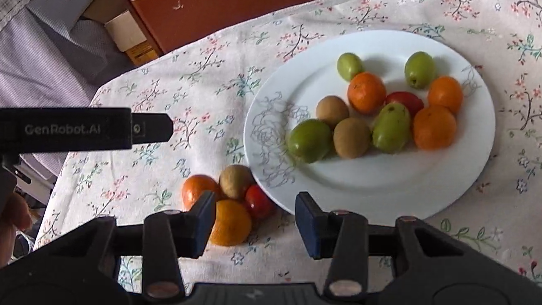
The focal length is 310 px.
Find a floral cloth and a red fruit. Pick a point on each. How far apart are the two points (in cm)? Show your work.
Floral cloth: at (485, 0), depth: about 26.0 cm
Red fruit: at (261, 207), depth: about 21.4 cm
Difference in the image plane: about 32.9 cm
Depth difference = 26.0 - 21.4 = 4.6 cm
Distance = sqrt(difference in the image plane^2 + depth difference^2) = sqrt(32.9^2 + 4.6^2) = 33.2 cm
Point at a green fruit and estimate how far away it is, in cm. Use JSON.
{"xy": [420, 68], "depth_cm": 22.0}
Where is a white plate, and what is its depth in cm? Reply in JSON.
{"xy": [379, 186], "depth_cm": 19.5}
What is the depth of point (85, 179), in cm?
33.2
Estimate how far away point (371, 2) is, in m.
0.35
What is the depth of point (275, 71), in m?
0.33
